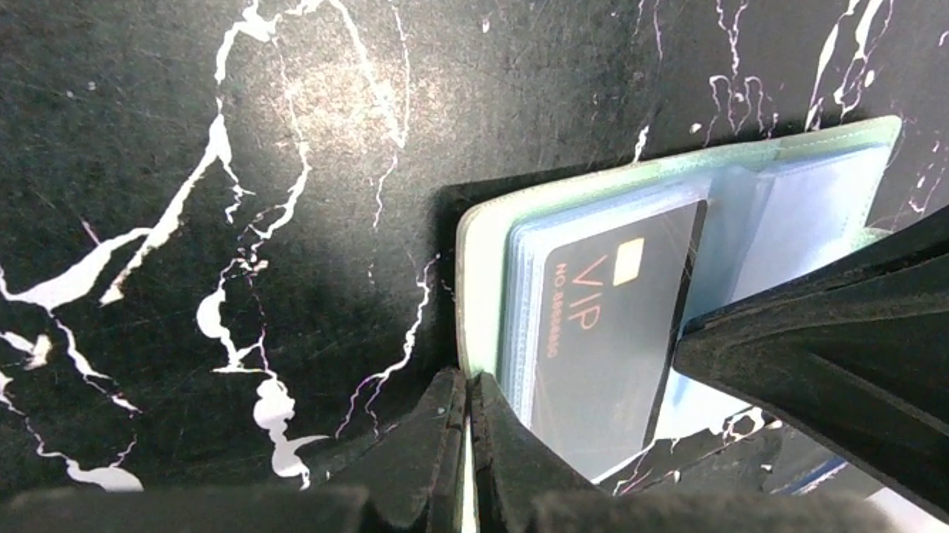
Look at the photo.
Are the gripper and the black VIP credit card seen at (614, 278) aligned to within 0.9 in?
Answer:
nope
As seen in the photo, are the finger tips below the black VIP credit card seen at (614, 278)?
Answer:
yep
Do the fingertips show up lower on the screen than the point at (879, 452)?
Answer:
nope
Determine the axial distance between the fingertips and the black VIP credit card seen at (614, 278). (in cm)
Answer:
1.7 cm
